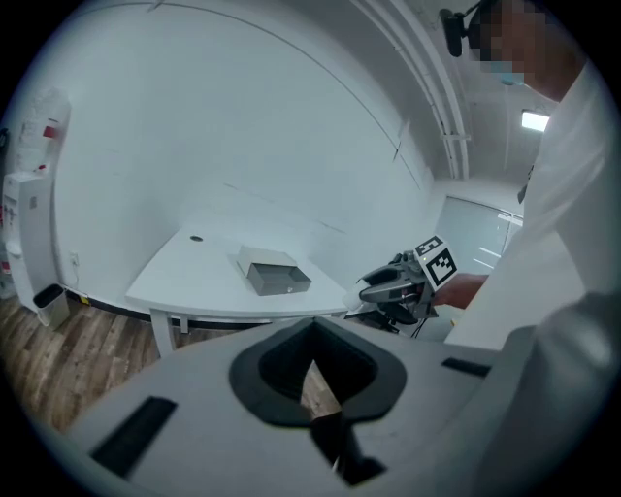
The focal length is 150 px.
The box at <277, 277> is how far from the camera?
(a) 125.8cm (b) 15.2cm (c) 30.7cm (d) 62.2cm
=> d
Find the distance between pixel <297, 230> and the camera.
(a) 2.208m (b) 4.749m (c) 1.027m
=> c
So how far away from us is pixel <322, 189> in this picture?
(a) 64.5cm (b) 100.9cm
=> b
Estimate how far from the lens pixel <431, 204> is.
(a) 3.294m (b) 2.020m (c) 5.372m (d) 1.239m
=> b
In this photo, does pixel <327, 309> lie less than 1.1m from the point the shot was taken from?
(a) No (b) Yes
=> b
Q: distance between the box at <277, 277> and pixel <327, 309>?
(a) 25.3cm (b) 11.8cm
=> a
